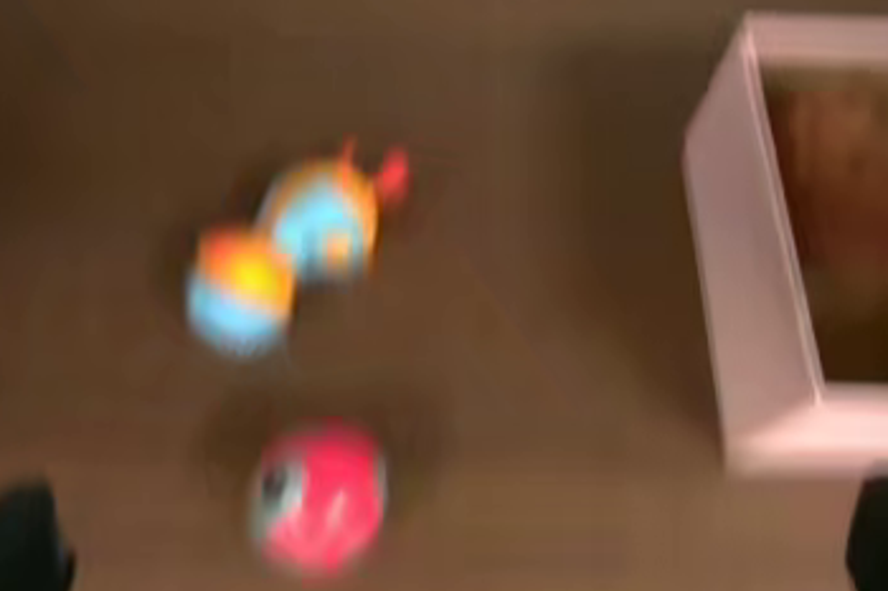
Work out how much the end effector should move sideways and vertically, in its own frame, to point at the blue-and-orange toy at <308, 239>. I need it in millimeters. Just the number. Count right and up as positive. -78, -113
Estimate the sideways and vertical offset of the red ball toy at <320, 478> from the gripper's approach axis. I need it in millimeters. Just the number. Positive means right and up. -59, -170
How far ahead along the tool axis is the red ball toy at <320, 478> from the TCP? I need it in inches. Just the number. 7.4
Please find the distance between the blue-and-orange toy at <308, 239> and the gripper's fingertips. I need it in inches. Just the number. 12.7
